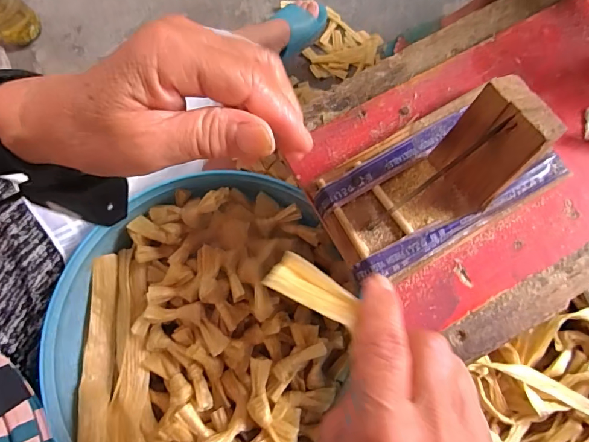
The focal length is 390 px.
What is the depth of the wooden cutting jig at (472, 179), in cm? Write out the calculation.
Opposite edges: (334, 244), (556, 114)
Physical span ≈ 15.4 cm
Span in pixels = √((556 - 334)² + (244 - 114)²) = 257 px
Distance from the camera = focal length × physical span / span in pixels = 390 × 15.4 / 257 = 23.4 cm
